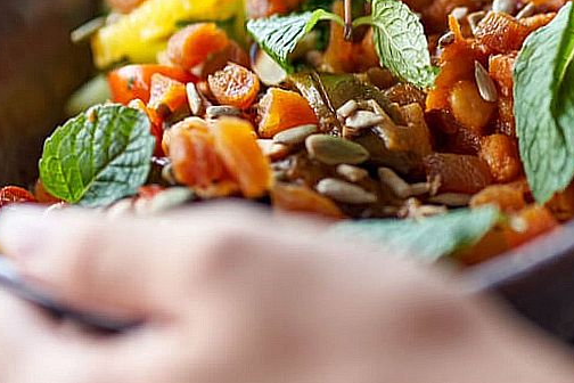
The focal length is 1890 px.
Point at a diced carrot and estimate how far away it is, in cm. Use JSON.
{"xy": [140, 80], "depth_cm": 45.2}
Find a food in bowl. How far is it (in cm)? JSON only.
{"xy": [375, 78], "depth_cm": 44.5}
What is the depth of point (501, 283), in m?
0.359
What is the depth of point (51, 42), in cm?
48.5
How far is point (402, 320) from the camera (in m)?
0.336
